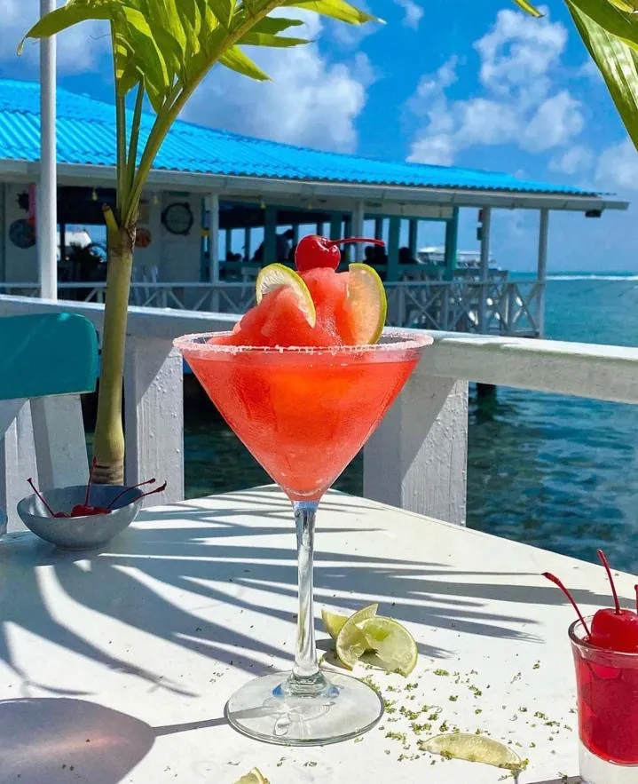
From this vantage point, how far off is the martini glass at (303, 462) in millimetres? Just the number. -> 626
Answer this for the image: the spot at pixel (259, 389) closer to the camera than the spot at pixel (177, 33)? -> Yes.
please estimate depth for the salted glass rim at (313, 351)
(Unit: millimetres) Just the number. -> 586
